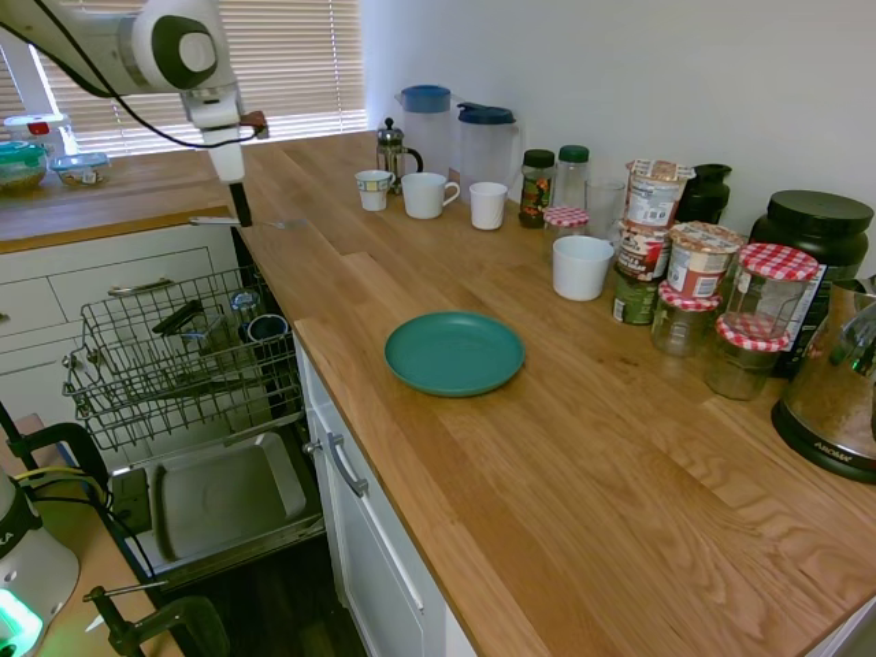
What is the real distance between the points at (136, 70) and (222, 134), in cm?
12.4
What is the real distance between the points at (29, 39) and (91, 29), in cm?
7.1
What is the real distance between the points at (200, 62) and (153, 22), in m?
0.066
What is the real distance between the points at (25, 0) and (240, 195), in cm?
34.6
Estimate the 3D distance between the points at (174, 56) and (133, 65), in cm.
5.2
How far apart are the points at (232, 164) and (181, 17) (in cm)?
18.7
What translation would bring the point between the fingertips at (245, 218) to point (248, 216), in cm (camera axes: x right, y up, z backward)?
0.8, 0.0, 1.0
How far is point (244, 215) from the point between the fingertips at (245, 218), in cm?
1.5
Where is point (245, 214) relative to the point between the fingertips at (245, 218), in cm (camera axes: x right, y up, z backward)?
0.5, 0.4, 1.5
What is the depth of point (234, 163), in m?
0.766
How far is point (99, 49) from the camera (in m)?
0.653
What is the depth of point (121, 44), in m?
0.645
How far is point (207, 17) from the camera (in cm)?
72.1
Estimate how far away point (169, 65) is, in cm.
65.5
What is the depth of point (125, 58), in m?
0.651
